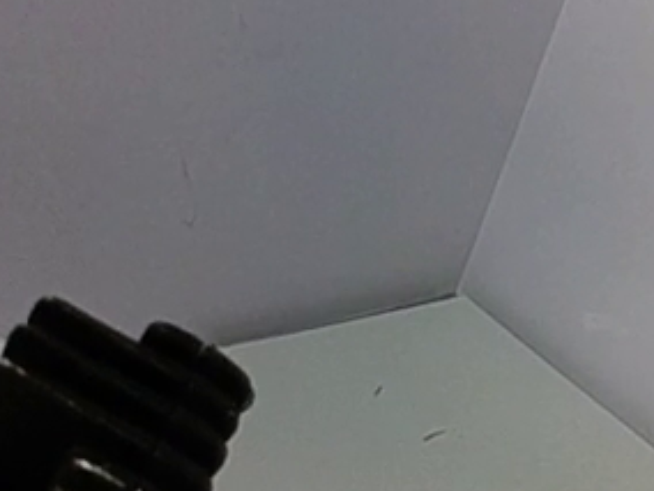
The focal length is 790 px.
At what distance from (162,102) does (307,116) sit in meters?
0.127

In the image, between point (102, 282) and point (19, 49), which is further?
point (102, 282)

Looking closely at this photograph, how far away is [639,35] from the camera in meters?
0.649

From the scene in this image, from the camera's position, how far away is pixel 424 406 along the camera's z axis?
646 mm

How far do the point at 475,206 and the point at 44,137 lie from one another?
0.454 m

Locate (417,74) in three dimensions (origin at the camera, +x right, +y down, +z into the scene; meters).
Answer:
(0.074, -0.142, 0.648)

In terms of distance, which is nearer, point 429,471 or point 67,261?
point 67,261

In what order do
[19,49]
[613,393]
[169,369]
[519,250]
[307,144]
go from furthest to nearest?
1. [519,250]
2. [613,393]
3. [307,144]
4. [19,49]
5. [169,369]

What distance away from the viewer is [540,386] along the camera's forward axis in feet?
2.341

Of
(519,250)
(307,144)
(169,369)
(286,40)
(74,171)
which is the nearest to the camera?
(169,369)

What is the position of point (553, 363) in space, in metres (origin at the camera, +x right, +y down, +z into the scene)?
(0.226, 0.120, 0.769)

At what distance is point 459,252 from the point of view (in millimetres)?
822

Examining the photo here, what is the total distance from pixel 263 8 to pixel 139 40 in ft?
0.303

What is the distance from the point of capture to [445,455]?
0.598 meters

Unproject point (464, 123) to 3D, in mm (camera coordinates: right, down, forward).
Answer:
(125, -112, 714)

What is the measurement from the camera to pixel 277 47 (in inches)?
21.79

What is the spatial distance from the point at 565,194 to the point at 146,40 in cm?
43.2

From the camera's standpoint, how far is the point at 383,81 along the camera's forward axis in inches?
24.85

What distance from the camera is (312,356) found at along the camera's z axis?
675mm

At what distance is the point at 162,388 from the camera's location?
0.074 metres

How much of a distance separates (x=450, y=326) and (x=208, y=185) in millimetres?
306

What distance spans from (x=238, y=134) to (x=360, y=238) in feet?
0.607

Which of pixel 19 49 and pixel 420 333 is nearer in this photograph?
pixel 19 49
